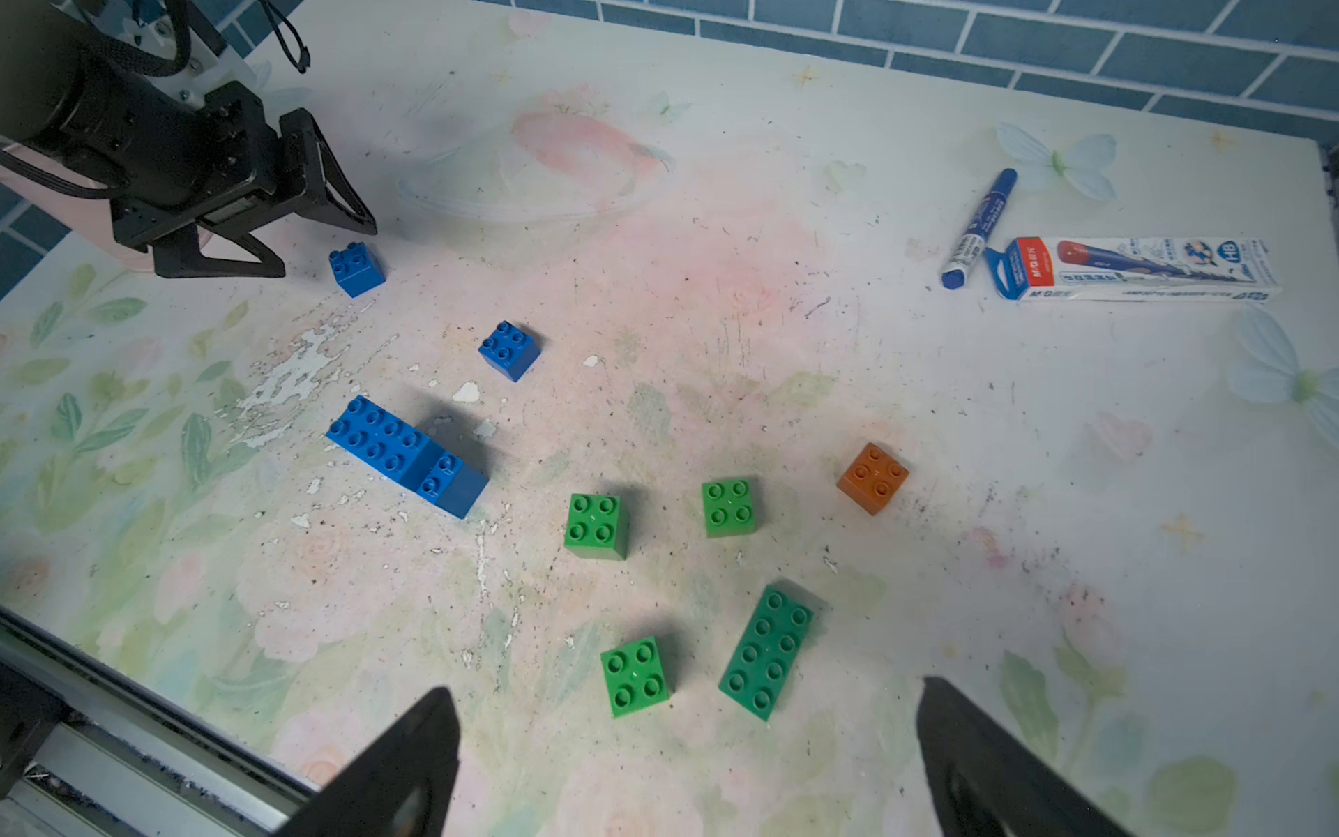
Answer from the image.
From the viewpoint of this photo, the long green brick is 274 mm away.
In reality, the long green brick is 32 mm wide.
